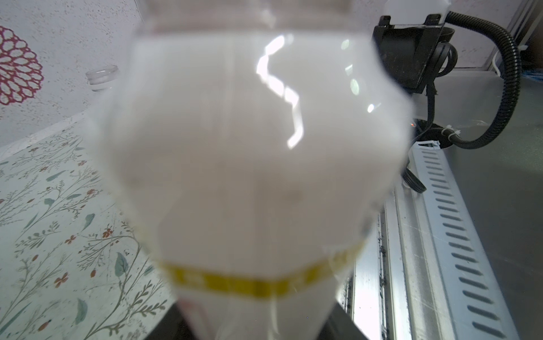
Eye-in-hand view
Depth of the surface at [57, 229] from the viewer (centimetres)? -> I'd say 26.7 cm.
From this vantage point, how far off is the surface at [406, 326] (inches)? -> Its depth is about 6.0 in.
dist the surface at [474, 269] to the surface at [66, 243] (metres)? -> Close to 0.453 m.
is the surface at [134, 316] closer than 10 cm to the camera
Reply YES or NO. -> NO
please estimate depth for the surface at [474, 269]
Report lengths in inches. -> Approximately 6.8 in.
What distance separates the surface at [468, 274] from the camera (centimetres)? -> 17.0 cm.
